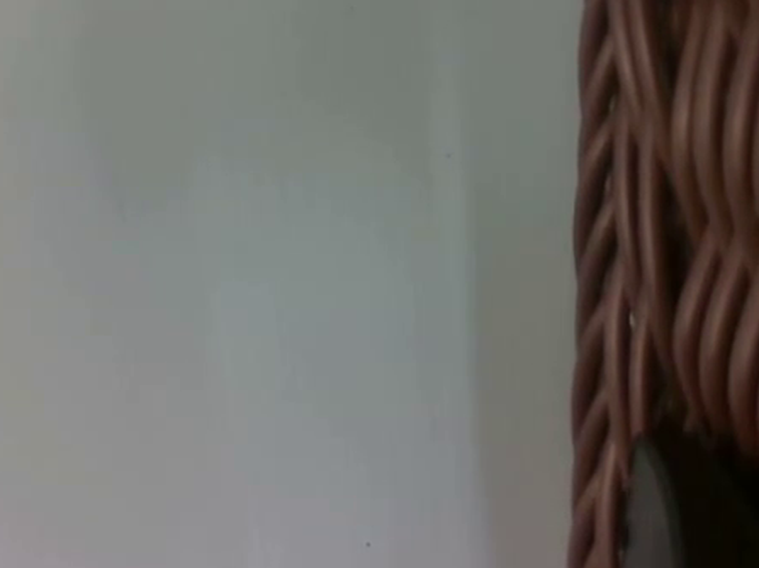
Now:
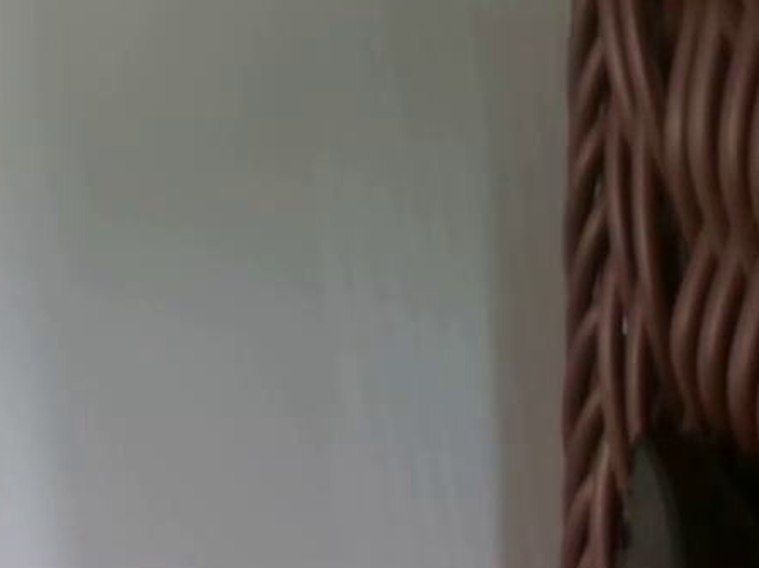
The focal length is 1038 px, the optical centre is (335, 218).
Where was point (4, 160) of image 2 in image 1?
out of view
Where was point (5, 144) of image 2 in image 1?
out of view
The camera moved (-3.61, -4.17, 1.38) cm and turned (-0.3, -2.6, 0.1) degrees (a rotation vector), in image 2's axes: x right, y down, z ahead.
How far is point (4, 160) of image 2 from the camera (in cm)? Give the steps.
Same point in image 1: out of view, so can't triangulate
Depth by eye ≈ 15.7 cm
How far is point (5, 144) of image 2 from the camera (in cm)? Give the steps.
Same point in image 1: out of view, so can't triangulate
Depth by eye ≈ 15.6 cm
